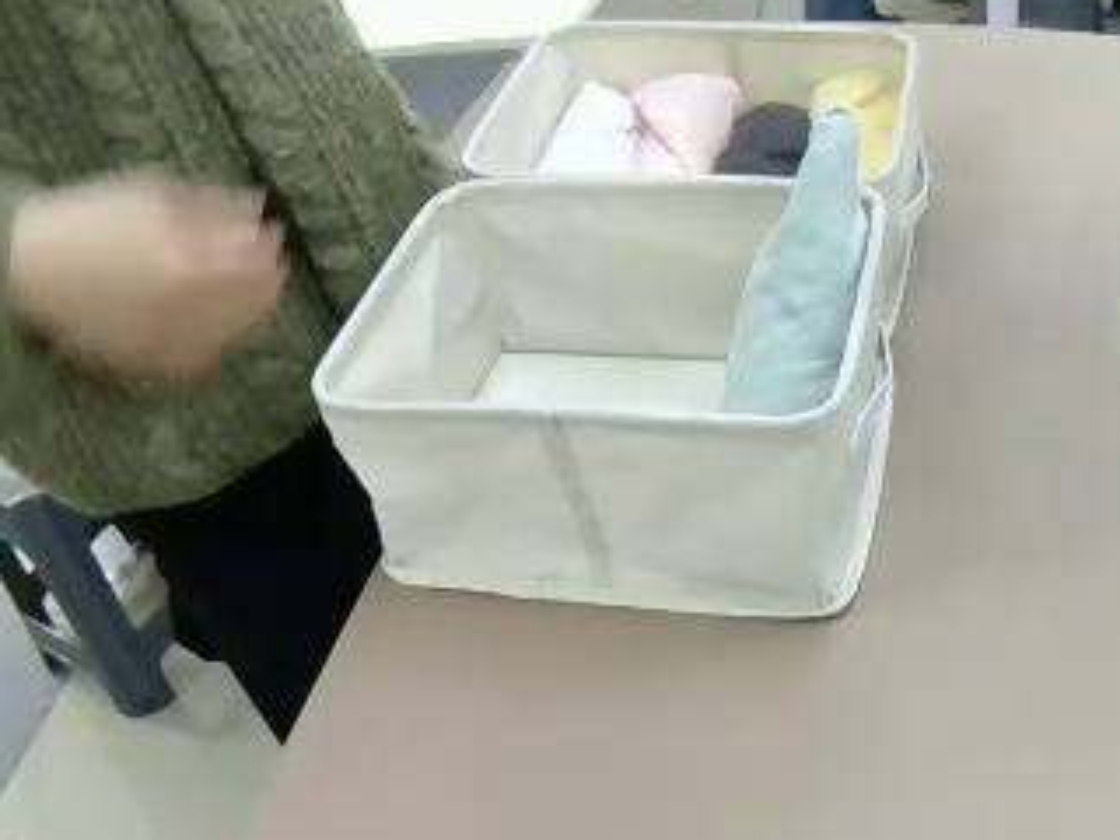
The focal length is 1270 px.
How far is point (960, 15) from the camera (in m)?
3.157
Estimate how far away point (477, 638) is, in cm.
69.2
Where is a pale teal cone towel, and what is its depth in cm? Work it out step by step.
Position in the image: (799, 274)
Opposite edges: (758, 253), (860, 279)
Size in the image = √((860 - 758)² + (279 - 253)²) = 105 px
True size ≈ 5.5 cm
Depth = focal length · true size / size in the image = 1270 · 5.5 / 105 = 66.5 cm
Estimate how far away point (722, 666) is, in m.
0.665
